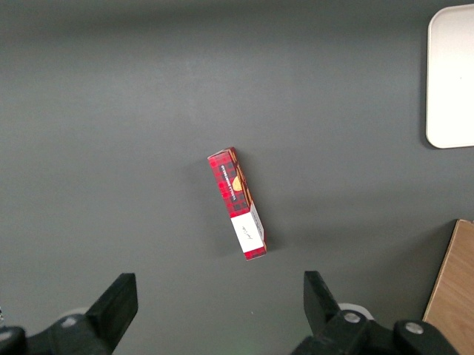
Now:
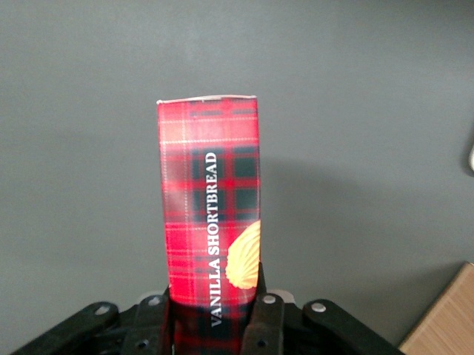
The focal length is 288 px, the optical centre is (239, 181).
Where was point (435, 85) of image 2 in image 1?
[378, 90]
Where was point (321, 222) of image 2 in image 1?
[325, 216]
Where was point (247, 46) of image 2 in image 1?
[232, 100]
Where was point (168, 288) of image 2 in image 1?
on the gripper
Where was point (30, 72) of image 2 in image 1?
[85, 159]
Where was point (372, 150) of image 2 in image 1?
[347, 149]
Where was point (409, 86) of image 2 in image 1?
[360, 95]
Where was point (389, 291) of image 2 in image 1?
[401, 260]
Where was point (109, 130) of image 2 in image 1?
[147, 185]
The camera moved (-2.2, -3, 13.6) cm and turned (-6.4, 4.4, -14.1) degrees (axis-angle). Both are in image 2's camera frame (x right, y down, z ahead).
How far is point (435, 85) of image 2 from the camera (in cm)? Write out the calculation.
Match in image 1: (378, 90)
Lens distortion: small
With the camera's turn undone = (378, 90) rotated by (6.4, -4.4, 14.1) degrees = (378, 92)
Shift in x = 378 - 435 = -57 px
Pixels from centre = 378 - 239 = 139 px
Depth = (focal length * move right - pixels from centre * move ahead) / shift = (288 * (-2.2) - 139 * 13.6) / (-57) = (-633.6 - 1890.4) / (-57) = -2524 / (-57) = 44.3 cm
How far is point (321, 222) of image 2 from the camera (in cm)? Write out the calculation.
Match in image 1: (325, 216)
Lens distortion: small
With the camera's turn undone = (325, 216) rotated by (6.4, -4.4, 14.1) degrees = (294, 200)
Shift in x = 294 - 321 = -27 px
Pixels from centre = 294 - 239 = 55 px
Depth = (focal length * move right - pixels from centre * move ahead) / shift = (288 * (-2.2) - 55 * 13.6) / (-27) = (-633.6 - 748) / (-27) = -1381.6 / (-27) = 51.2 cm
